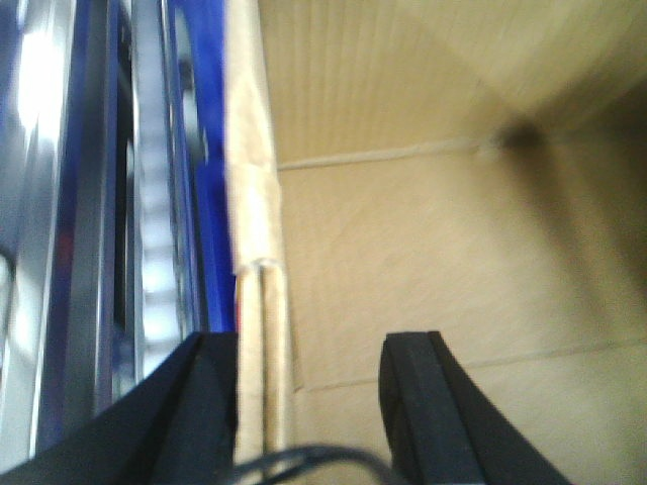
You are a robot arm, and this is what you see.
how far is the surface at (x=441, y=34) from the surface at (x=498, y=368) in real life
a) 7.3 inches
b) 12.7 inches
c) 4.1 inches
=> a) 7.3 inches
Depth-wise, which is further back, the surface at (x=588, y=111) or the surface at (x=498, y=368)?
a) the surface at (x=588, y=111)
b) the surface at (x=498, y=368)
=> a) the surface at (x=588, y=111)
distance from camera to the surface at (x=449, y=22)?
a) 2.5 inches
b) 9.5 inches
c) 6.1 inches
d) 3.9 inches
=> b) 9.5 inches
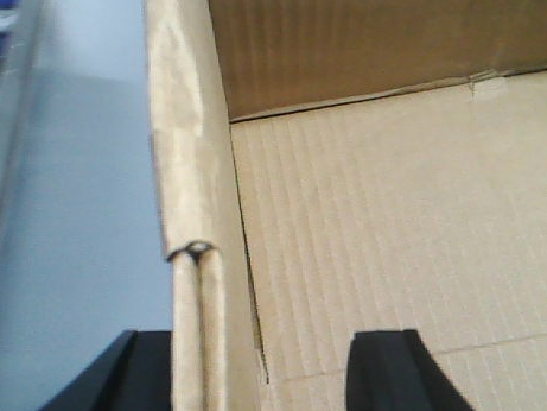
how far is the surface at (x=264, y=171) from the surface at (x=493, y=394) in real life
a) 6.2 inches
b) 3.2 inches
=> a) 6.2 inches
Depth-wise, which is further back, the surface at (x=163, y=33) or the surface at (x=366, y=23)?
a) the surface at (x=163, y=33)
b) the surface at (x=366, y=23)
=> b) the surface at (x=366, y=23)
distance from camera to the surface at (x=535, y=61)?
a) 13.2 inches
b) 25.6 inches
=> a) 13.2 inches
